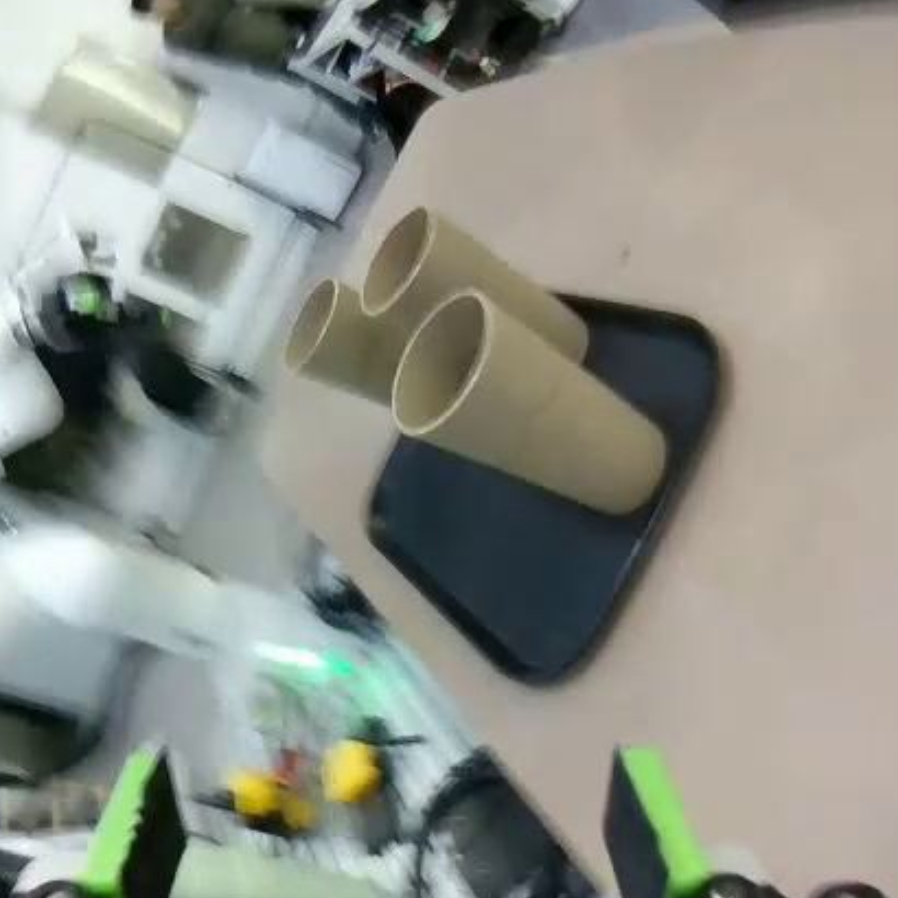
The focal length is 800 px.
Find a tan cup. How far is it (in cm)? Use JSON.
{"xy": [482, 388], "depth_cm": 38.6}
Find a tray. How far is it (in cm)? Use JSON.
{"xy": [531, 570], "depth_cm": 54.3}
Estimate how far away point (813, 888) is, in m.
0.303
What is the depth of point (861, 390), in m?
0.358
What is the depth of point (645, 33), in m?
2.057
